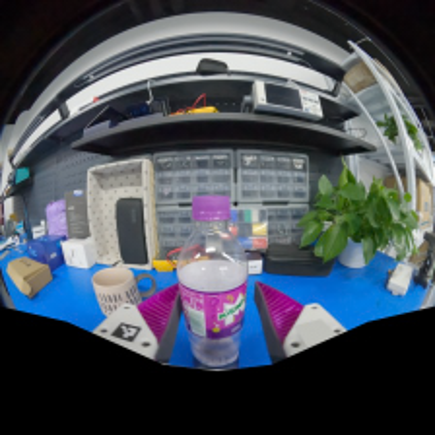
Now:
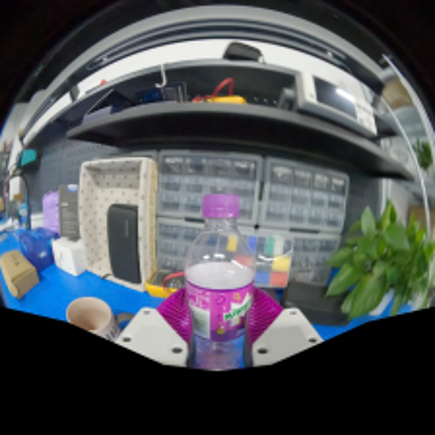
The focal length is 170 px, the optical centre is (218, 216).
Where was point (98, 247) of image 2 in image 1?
[105, 242]
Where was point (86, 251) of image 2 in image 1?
[95, 245]
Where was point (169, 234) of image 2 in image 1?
[167, 219]
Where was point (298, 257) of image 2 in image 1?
[273, 225]
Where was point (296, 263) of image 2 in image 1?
[273, 230]
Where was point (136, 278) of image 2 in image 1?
[144, 259]
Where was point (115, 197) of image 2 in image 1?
[118, 195]
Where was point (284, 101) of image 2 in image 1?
[245, 106]
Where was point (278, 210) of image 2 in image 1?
[251, 189]
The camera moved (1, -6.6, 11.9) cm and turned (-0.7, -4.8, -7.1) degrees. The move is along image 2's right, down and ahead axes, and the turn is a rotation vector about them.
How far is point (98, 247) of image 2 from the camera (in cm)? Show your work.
Same point in image 1: (105, 242)
Lens distortion: too large to triangulate
Depth by eye ≈ 47.0 cm
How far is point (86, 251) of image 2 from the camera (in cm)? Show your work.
Same point in image 1: (95, 245)
Lens distortion: too large to triangulate
Depth by eye ≈ 40.9 cm
